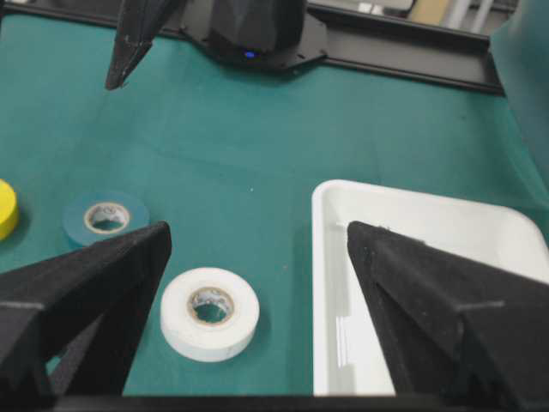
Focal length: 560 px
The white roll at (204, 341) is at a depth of forty centimetres.
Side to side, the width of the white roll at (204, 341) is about seven centimetres.
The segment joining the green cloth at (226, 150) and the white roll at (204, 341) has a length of twenty-five centimetres.
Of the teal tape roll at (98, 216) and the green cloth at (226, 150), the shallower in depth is the teal tape roll.
